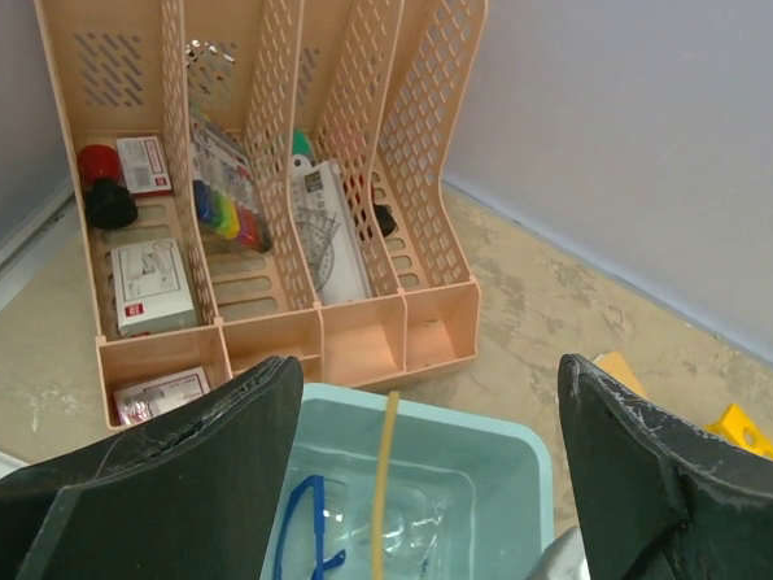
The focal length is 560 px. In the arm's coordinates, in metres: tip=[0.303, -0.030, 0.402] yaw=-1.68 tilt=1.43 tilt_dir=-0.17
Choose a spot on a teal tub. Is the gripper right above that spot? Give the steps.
Teal tub: pixel (470, 476)
Spot straight below the gripper: (250, 551)
Offset right in the image: about 0.171 m
Offset up in the image: about 0.066 m
Image right, in the arm's axes = (cos(yaw), sin(yaw)) = (cos(-1.68), sin(-1.68)) = (-0.109, -0.994)
Image up, in the arm's axes = (-sin(yaw), cos(yaw)) = (0.994, -0.109)
Move = offset right * image right + offset up * image up = 0.171 * (-0.109, -0.994) + 0.066 * (0.994, -0.109) = (0.047, -0.177) m
Goal = tip + move = (0.303, -0.030) + (0.047, -0.177) = (0.350, -0.207) m
Distance to move = sqrt(0.047^2 + (-0.177)^2) = 0.183 m
Lined up (within 0.02 m)? 0.183 >= 0.02, so no
